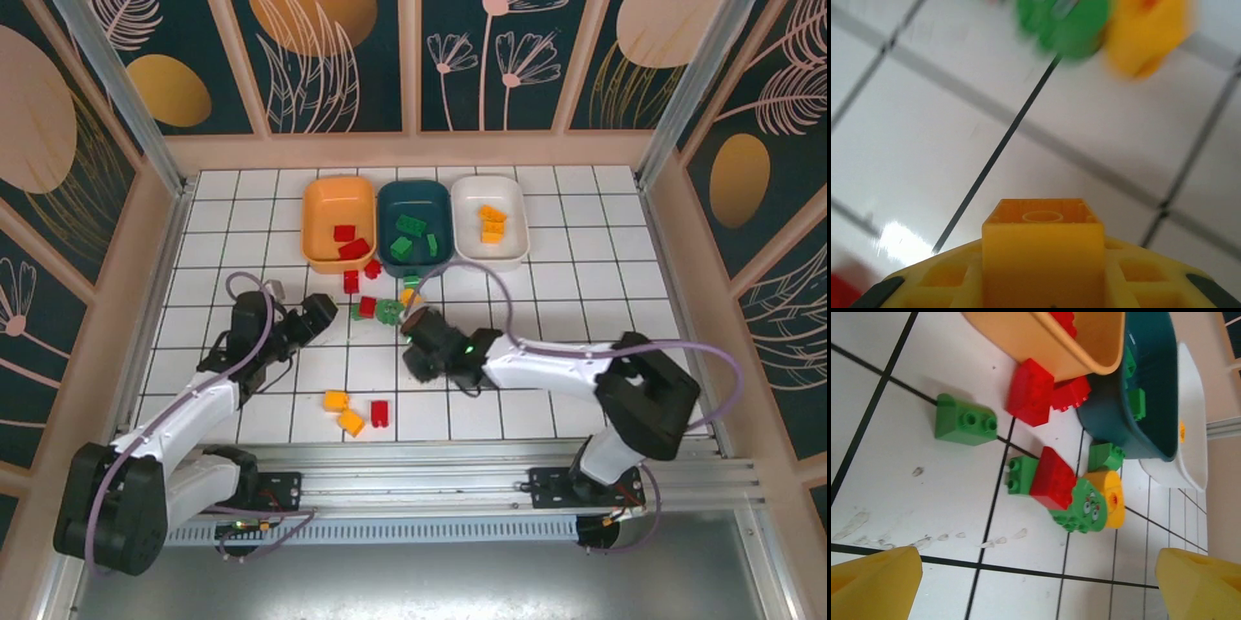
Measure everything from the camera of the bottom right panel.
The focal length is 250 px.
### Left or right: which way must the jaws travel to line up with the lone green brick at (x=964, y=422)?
I'm going with left.

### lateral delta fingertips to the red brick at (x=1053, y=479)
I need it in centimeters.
My estimate is 1.2 cm right.

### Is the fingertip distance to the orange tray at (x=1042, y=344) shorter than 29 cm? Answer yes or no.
Yes.

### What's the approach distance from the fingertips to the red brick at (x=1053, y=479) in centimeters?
Around 10.8 cm forward.

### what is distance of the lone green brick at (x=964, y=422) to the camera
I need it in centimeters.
It's about 15.2 cm away.

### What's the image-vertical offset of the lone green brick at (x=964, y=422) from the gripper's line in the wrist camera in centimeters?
Moving 2.9 cm up aligns it.

